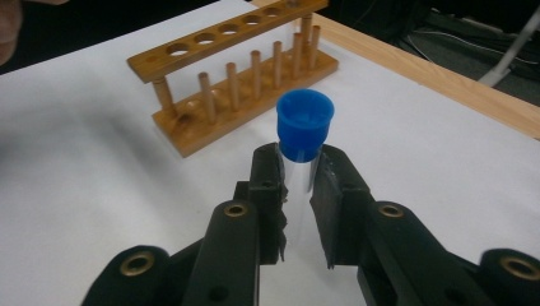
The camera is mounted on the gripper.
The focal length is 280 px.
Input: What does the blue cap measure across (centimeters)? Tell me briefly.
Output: Roughly 1.2 centimetres.
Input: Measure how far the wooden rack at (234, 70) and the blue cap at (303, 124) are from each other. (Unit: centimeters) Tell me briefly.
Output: My estimate is 21.8 centimetres.
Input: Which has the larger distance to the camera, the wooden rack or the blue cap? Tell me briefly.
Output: Looks like the wooden rack.
